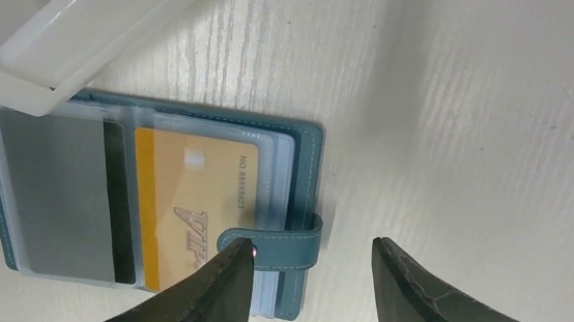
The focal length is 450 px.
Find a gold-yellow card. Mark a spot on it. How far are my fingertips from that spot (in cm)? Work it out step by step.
Where the fingertips would meet: pixel (311, 245), depth ~ 15.0 cm
Gold-yellow card: pixel (197, 170), depth ~ 19.6 cm
Forward = object depth - fingertip depth = 19.6 - 15.0 = 4.6 cm
Right of the fingertips ~ -5.0 cm
Down from the fingertips ~ -2.8 cm
Total distance = sqrt(forward**2 + right**2 + down**2) = sqrt(4.6**2 + (-5.0)**2 + (-2.8)**2) = 7.3 cm
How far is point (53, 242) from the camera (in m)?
0.22
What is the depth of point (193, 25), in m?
0.18
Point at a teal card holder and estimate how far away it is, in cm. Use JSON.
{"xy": [289, 245], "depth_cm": 19.2}
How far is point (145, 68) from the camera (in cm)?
18.6
